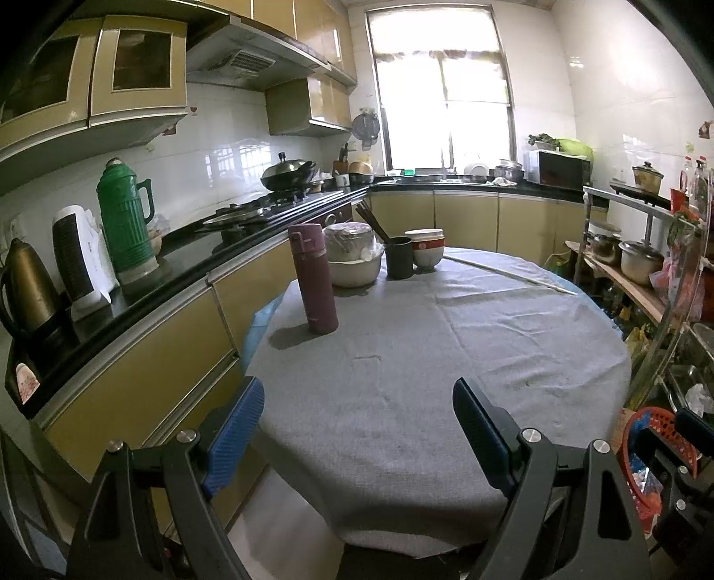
Does the grey-clothed round table at (x=424, y=357) appear deeper in the image than the point at (x=219, y=248)? Write 1 for yes and 0 for no. 0
How do the point at (x=451, y=120) and the point at (x=338, y=143) compare, which is closer to the camera? It's the point at (x=451, y=120).
In three-dimensional space, how far apart are the grey-clothed round table at (x=424, y=357) and the point at (x=322, y=330)? No need to be exact. Estimated: 21 centimetres.
Seen from the camera, which is farther off, the point at (x=210, y=148) or the point at (x=220, y=350)? The point at (x=210, y=148), by depth.
Is the point at (x=570, y=242) nearer the camera than the point at (x=322, y=330), or is it the reverse? The point at (x=322, y=330) is closer to the camera.
Work out how far the point at (x=220, y=350) is from the point at (x=219, y=248). No need to be exact. I get 27 centimetres.
